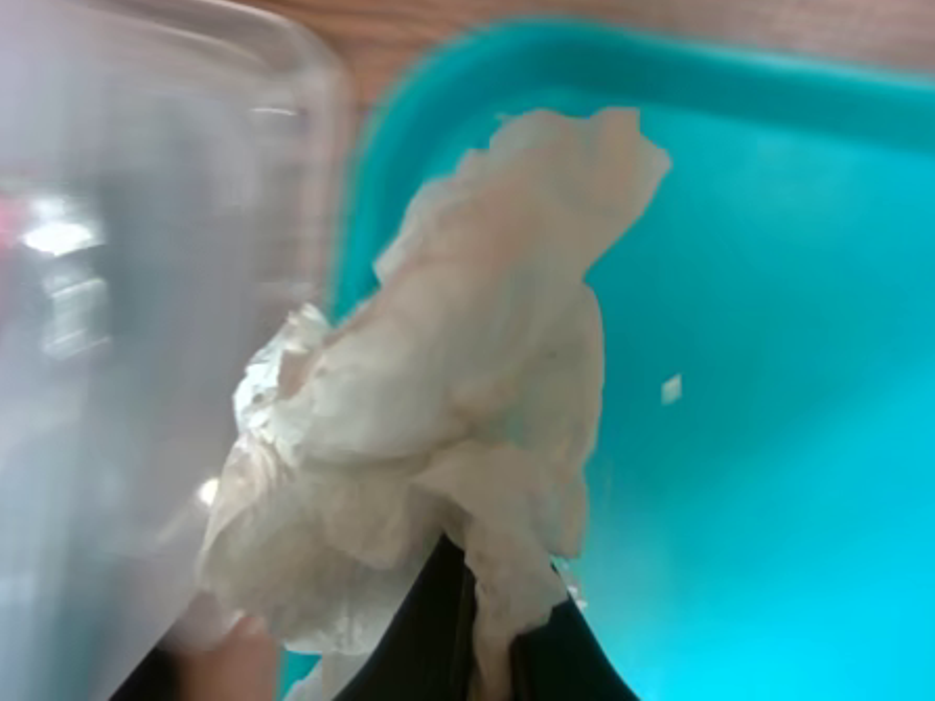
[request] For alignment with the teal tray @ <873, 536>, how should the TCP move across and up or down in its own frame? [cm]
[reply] right 10.3 centimetres, down 5.7 centimetres
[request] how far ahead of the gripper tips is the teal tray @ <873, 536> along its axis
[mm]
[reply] about 67 millimetres
